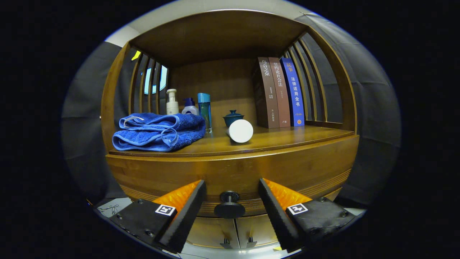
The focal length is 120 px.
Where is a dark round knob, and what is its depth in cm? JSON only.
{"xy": [229, 209], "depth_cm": 10.0}
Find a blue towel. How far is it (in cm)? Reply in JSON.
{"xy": [153, 132], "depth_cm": 16.0}
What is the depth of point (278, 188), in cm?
10.7
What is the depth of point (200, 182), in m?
0.125
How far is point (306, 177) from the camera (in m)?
0.135
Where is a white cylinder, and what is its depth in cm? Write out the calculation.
Pixel: (240, 130)
Endpoints: (232, 139), (249, 122)
Size in the image = √((249 - 232)² + (139 - 122)²) = 24 px
Physical size ≈ 3.8 cm
Distance from the camera = focal length × physical size / size in the image = 120 × 3.8 / 24 = 19.0 cm
